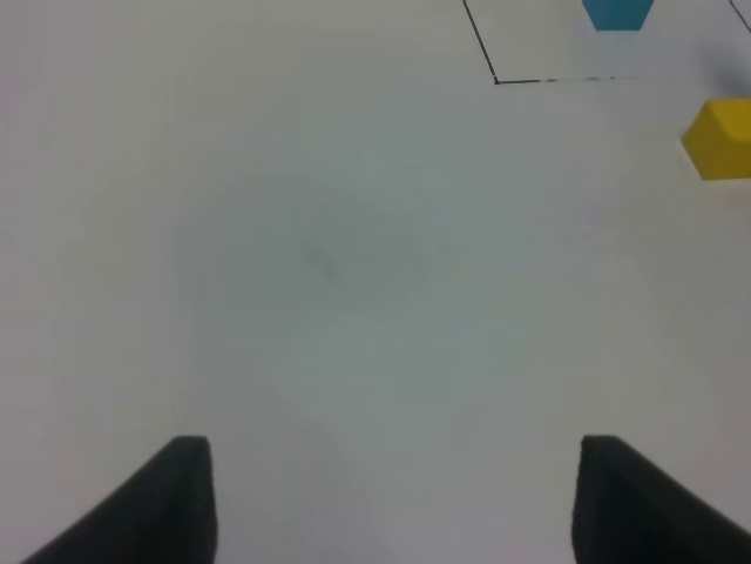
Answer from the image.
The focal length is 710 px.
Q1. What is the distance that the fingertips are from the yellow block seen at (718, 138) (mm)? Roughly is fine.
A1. roughly 424 millimeters

